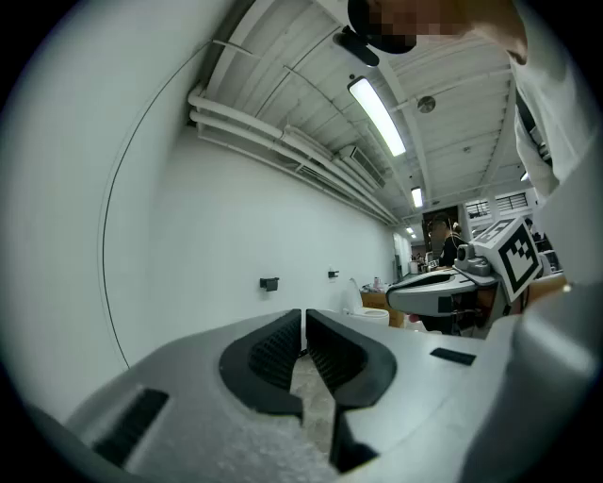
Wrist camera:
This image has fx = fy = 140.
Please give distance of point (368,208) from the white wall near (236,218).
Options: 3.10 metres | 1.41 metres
3.10 metres
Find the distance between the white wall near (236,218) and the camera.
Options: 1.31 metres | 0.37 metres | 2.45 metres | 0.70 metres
1.31 metres
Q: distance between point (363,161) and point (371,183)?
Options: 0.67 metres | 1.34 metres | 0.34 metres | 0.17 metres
0.67 metres
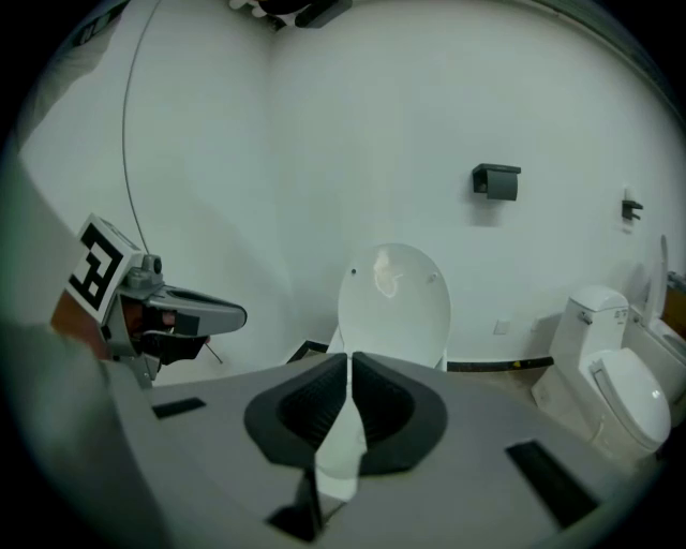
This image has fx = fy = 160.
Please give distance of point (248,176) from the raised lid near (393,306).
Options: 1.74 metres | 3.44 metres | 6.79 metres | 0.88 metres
0.88 metres
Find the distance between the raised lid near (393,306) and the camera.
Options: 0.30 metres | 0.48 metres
0.48 metres
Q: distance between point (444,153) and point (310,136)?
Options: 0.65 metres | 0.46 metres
0.65 metres
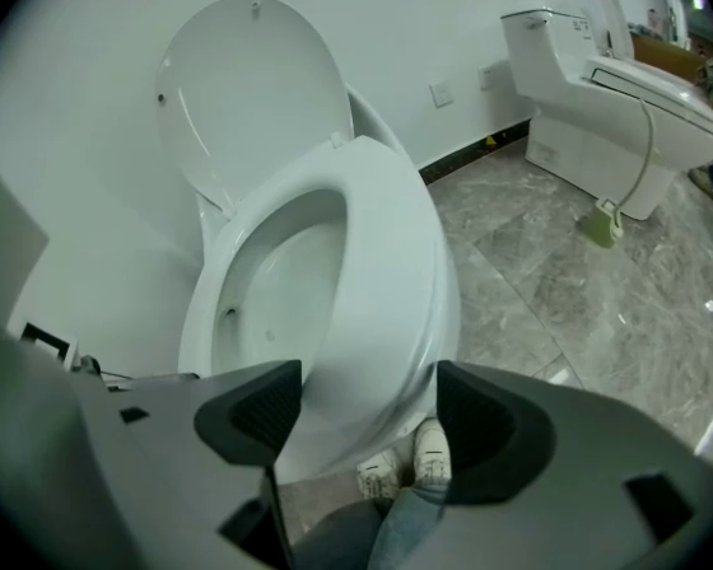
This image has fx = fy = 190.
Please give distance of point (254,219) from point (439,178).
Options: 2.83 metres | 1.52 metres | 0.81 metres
0.81 metres
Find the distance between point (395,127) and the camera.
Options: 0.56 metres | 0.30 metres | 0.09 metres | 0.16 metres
0.56 metres
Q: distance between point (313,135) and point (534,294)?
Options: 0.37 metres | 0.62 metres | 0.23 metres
0.62 metres
